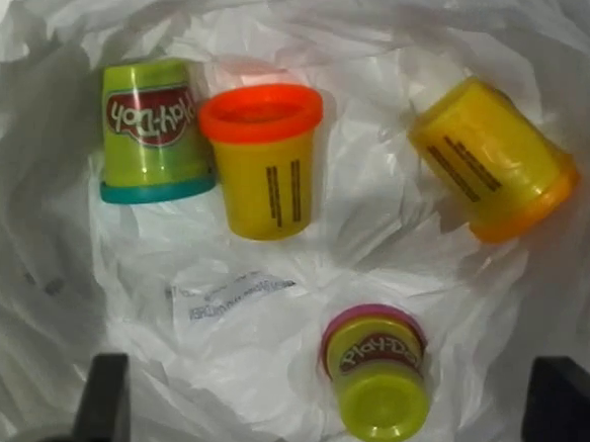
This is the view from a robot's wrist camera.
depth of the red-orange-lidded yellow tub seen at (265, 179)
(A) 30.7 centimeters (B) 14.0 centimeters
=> (A)
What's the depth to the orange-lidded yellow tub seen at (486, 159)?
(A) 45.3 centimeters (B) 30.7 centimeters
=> (B)
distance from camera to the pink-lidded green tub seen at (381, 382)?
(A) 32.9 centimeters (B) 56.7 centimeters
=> (A)
